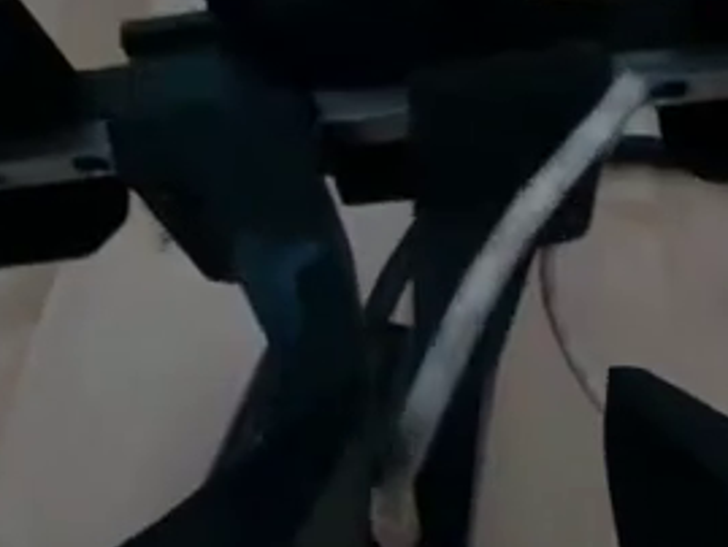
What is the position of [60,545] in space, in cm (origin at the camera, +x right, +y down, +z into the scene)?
(-8.6, 7.7, 25.3)

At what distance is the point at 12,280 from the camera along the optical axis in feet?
1.026

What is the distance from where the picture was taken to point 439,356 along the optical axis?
106 millimetres

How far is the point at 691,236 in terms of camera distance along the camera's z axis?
0.291 meters

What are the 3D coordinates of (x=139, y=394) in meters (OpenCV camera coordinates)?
(-0.070, 0.038, 0.279)

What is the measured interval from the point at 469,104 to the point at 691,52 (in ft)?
0.144

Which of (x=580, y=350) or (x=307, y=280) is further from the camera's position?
(x=580, y=350)

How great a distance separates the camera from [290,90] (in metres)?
0.119

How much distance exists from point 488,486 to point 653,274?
0.301ft

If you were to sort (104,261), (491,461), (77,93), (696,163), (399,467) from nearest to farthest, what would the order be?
(399,467), (77,93), (696,163), (491,461), (104,261)

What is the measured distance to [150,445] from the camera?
10.55 inches

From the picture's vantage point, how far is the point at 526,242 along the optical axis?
4.38 inches

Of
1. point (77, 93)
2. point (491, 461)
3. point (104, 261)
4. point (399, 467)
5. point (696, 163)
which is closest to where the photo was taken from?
point (399, 467)

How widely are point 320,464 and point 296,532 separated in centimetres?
1.2

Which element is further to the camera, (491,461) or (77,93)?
(491,461)

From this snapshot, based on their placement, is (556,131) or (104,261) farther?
(104,261)

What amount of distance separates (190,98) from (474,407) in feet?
0.186

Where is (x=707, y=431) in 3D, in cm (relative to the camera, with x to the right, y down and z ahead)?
(3.3, 1.5, 8.3)

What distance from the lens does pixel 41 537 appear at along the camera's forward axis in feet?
0.835

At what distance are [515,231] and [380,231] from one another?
19.5 cm

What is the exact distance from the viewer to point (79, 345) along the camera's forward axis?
0.293 metres

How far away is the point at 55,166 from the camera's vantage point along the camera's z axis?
15.0 centimetres

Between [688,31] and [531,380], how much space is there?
14.9cm
